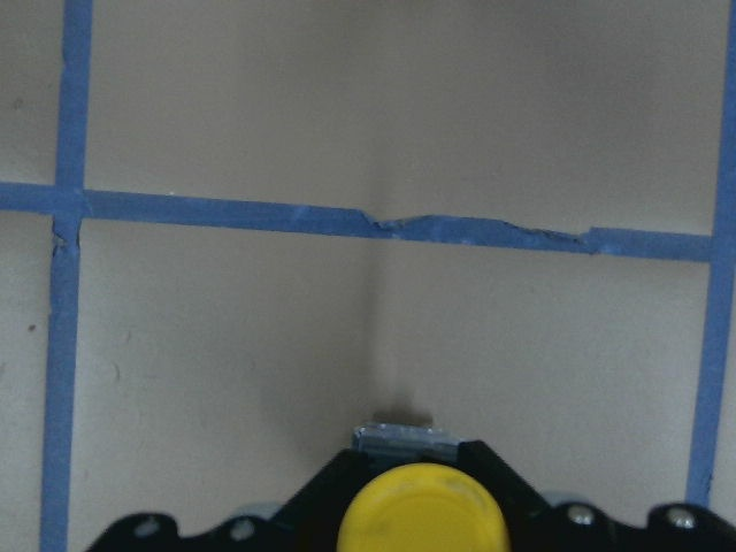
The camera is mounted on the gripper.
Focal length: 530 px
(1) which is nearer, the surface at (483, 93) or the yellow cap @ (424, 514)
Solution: The yellow cap @ (424, 514).
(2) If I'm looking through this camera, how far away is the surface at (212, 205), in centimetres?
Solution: Approx. 19 cm.
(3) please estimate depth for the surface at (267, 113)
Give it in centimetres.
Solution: Approx. 19 cm.
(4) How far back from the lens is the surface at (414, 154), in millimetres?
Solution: Approx. 192 mm.
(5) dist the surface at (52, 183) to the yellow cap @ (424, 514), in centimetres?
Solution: Approx. 17 cm.
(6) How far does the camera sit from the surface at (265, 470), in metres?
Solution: Approx. 0.20 m.
